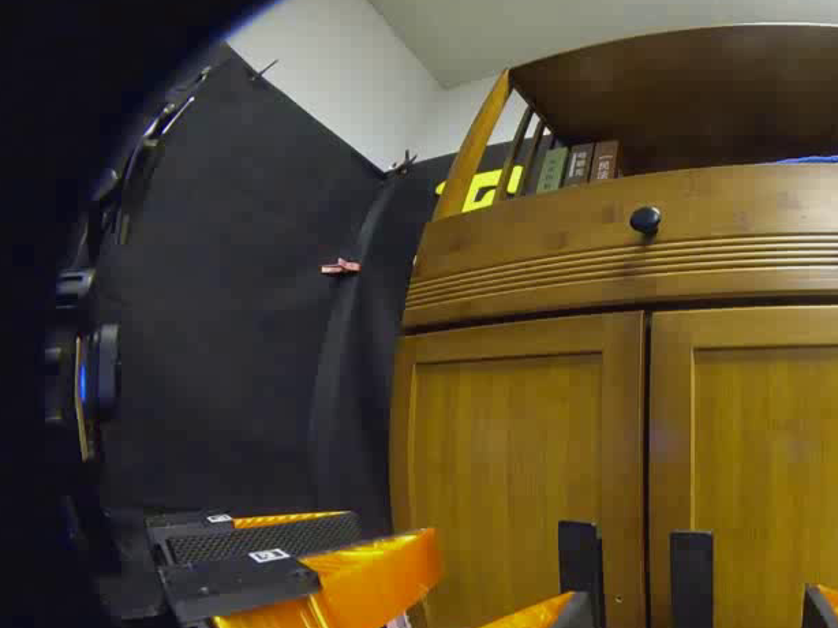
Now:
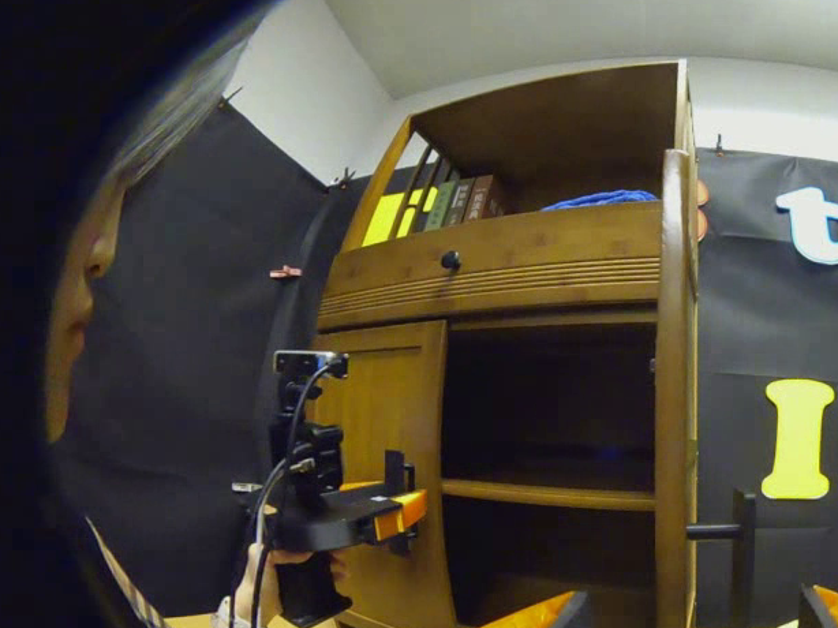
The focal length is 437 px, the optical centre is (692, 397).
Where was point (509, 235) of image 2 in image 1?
[731, 192]
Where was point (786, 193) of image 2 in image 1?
out of view
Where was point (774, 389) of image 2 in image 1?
out of view
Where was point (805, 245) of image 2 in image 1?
out of view
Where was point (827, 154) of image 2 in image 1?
out of view
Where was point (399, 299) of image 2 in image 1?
[551, 279]
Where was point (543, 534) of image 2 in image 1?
hidden
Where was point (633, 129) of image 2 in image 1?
[788, 96]
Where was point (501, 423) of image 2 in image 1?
hidden
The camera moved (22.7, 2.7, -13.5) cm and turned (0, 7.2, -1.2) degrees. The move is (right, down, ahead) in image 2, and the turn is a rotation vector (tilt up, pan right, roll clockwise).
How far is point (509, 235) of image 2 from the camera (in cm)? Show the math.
Match in image 1: (731, 192)
Lens distortion: too large to triangulate
Depth: about 48.4 cm
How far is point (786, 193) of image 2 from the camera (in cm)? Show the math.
Match in image 1: out of view, so can't triangulate
Depth: about 107.5 cm
